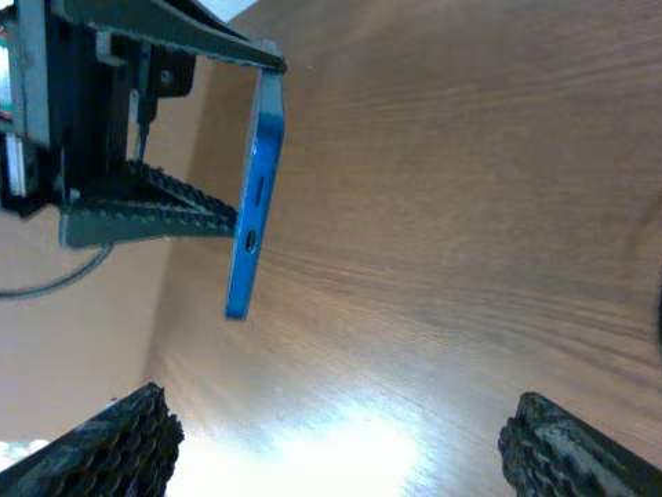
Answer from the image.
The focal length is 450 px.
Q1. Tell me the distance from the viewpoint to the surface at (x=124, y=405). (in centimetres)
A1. Close to 8.6 cm.

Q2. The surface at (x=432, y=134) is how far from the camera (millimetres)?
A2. I'd estimate 384 mm.

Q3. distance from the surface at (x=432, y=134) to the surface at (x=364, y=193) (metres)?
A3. My estimate is 0.091 m.

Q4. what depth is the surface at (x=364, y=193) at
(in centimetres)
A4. 44.2 cm.

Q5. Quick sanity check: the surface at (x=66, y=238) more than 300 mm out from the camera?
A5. No

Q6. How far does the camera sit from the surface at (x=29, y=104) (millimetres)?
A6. 168 mm from the camera.

